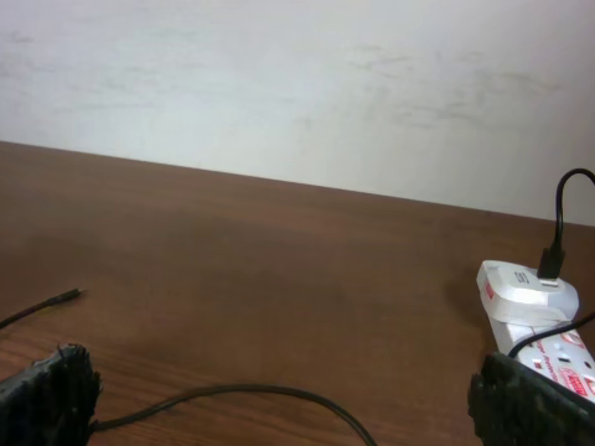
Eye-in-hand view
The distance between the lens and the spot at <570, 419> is 0.066 m.
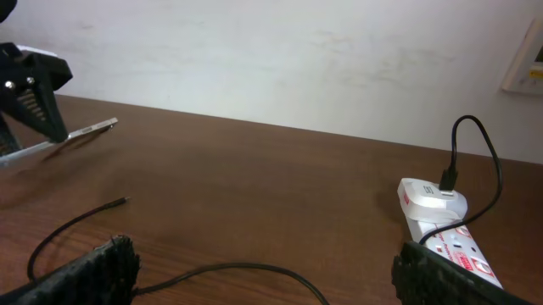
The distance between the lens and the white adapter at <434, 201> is 0.327 m.
